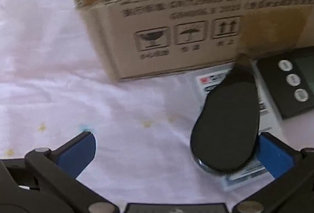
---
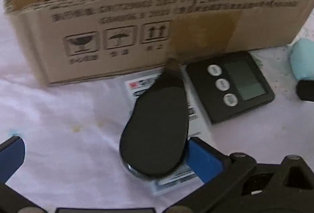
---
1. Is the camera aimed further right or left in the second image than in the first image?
Right.
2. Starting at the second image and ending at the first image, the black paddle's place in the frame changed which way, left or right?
Right.
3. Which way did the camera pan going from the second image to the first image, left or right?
Left.
